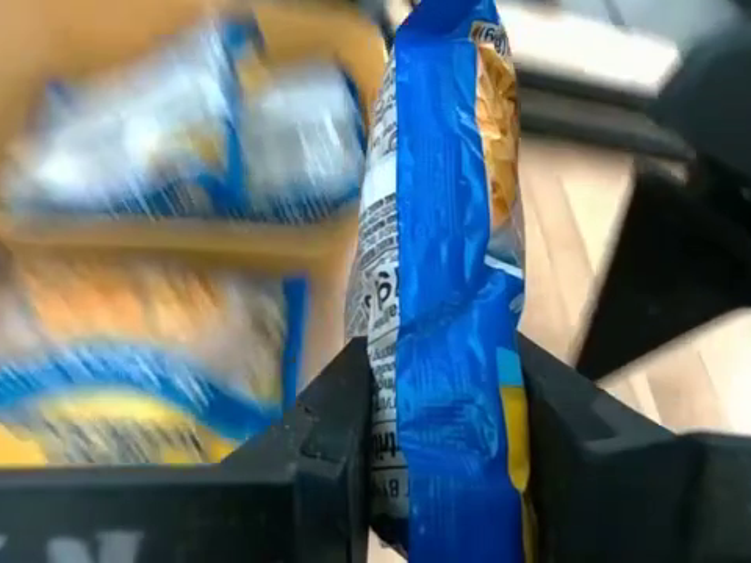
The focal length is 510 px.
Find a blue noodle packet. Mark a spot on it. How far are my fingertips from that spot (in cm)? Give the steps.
Where the fingertips would meet: pixel (418, 368), depth ≈ 10.9 cm
Blue noodle packet: pixel (441, 233), depth ≈ 8.7 cm
Forward = object depth - fingertip depth = 8.7 - 10.9 = -2.2 cm
Right of the fingertips ≈ 0.2 cm
Down from the fingertips ≈ -2.7 cm
Straight-line distance = √(forward² + right² + down²) = √((-2.2)² + 0.2² + (-2.7)²) = 3.5 cm
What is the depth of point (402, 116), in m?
0.096
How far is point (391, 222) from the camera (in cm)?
9.2
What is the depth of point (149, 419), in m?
0.192
